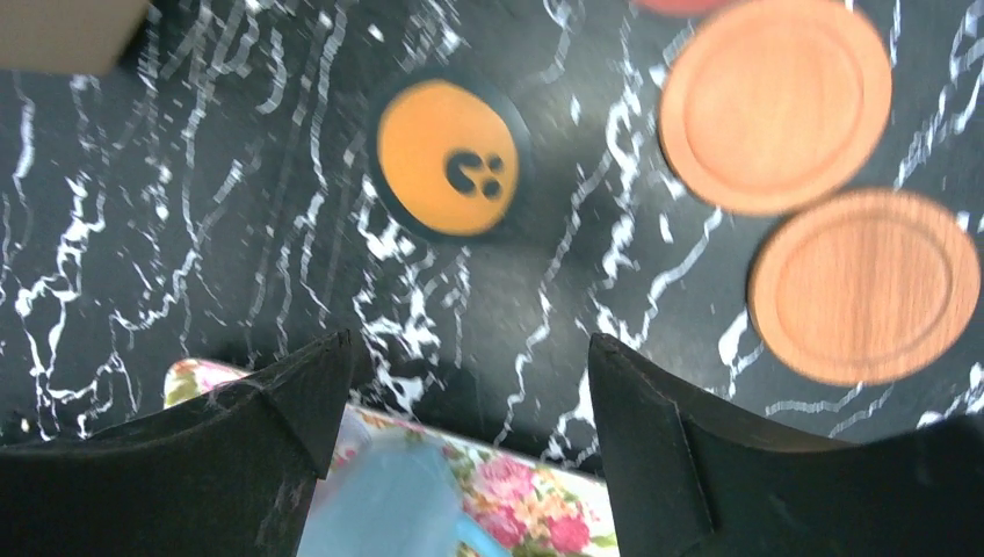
Is the yellow-orange coaster near (x=449, y=136) more than 10 cm in width? Yes or no?

No.

Using the floral tray near (x=537, y=505) as the anchor, say whether the orange coaster near (x=776, y=98) is right or left of it in the image.

Right.

Considering the location of the yellow-orange coaster near (x=449, y=136), what displacement along the camera's left/right, up/down and forward/back would the floral tray near (x=537, y=505) need to reach it? (Unit: centimeters) Roughly is fine.

Left 5 cm; up 20 cm; back 4 cm.

On screen, must the orange coaster near (x=776, y=98) move down or up to reach the floral tray near (x=537, y=505)?

Down.

